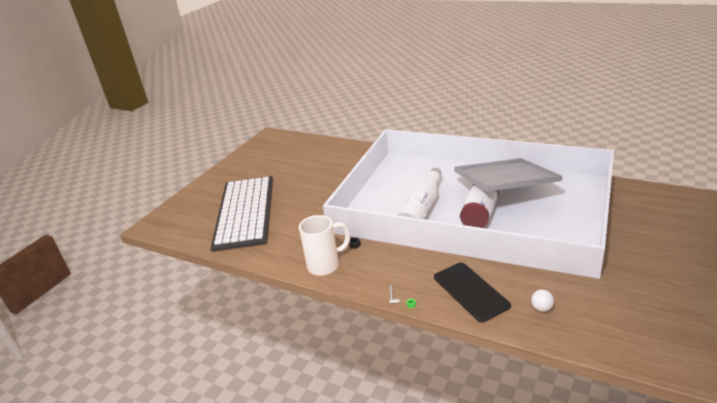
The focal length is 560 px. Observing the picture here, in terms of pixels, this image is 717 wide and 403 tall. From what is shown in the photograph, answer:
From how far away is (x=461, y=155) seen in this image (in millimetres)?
1514

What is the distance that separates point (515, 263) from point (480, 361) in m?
0.739

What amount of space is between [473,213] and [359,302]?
33.4cm

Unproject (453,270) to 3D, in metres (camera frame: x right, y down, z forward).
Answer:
(0.197, 0.141, 1.142)

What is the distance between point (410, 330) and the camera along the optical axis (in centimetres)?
192.3

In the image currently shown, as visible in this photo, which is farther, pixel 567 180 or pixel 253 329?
pixel 253 329

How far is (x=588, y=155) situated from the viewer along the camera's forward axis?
4.490ft

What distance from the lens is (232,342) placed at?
196.9 centimetres

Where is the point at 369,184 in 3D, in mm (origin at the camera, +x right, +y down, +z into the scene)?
(30, -46, 1474)

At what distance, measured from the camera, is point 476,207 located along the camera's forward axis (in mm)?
1222

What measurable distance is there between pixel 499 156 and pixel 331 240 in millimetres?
566

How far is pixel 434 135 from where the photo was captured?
151.5 centimetres

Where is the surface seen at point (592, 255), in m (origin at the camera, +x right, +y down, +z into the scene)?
(0.452, 0.104, 1.063)

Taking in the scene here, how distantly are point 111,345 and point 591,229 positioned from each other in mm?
1682

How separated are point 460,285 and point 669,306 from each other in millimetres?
377

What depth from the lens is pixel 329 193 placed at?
146.1 centimetres

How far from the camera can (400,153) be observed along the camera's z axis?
159.0 centimetres

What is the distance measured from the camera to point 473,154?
58.97 inches

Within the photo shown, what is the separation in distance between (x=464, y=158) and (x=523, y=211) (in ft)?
0.913
